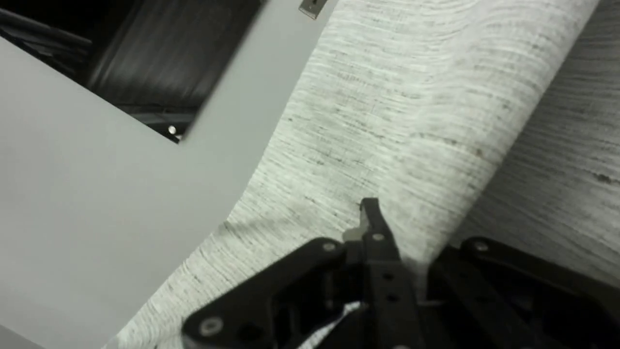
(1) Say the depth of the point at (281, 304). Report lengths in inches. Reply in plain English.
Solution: About 3.8 in from the camera.
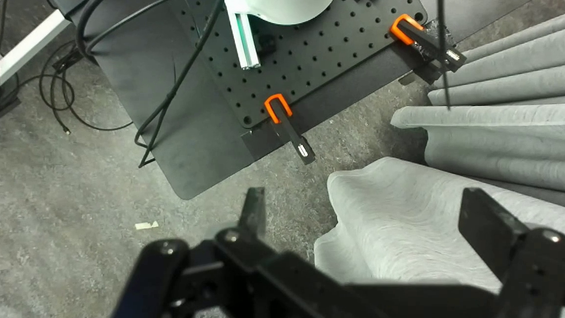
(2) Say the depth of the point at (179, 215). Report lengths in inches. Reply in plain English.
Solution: About 65.5 in from the camera.
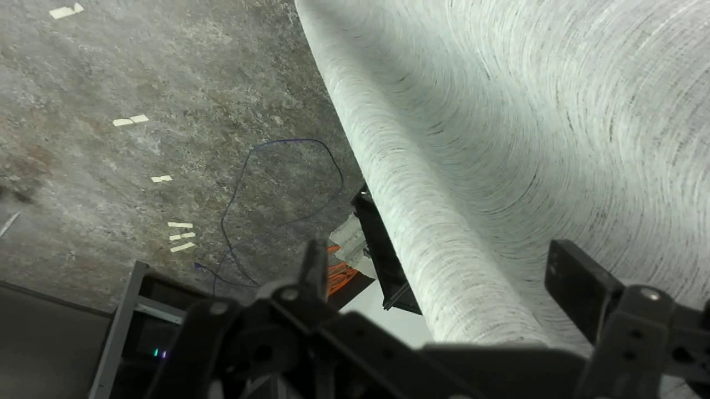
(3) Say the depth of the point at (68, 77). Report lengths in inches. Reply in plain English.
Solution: About 59.2 in from the camera.
